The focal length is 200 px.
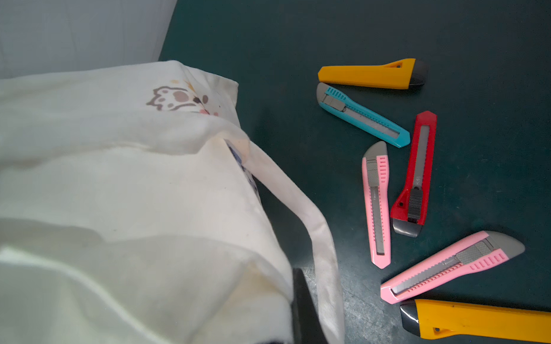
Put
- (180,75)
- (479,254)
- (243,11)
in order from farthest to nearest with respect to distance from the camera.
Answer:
(243,11) → (479,254) → (180,75)

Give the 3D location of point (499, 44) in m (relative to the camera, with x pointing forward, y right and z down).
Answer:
(0.238, 0.280, -0.149)

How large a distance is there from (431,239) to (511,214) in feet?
0.277

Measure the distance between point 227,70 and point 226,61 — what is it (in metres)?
0.024

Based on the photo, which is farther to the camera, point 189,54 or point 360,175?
point 189,54

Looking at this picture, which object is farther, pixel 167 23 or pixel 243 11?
pixel 167 23

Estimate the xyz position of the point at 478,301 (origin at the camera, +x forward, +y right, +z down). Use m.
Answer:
(0.224, 0.234, 0.140)

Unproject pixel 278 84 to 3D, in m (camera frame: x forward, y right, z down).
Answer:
(0.379, 0.007, -0.156)

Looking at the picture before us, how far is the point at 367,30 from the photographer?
31.3 cm

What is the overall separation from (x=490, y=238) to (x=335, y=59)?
0.307 m

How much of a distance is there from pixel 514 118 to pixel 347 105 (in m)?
0.191

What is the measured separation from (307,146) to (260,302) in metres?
0.276

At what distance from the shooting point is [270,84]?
0.387 m

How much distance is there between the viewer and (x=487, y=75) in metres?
0.240

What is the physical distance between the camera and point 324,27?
34.8 centimetres

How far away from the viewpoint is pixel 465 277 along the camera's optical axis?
9.09 inches

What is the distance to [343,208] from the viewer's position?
302 millimetres

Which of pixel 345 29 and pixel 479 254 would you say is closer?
pixel 479 254

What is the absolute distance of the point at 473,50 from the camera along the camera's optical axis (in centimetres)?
24.9

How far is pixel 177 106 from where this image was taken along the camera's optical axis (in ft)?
0.537

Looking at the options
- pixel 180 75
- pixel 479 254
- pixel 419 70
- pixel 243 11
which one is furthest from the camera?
pixel 243 11

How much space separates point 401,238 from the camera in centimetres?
26.4

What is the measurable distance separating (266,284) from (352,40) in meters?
0.365
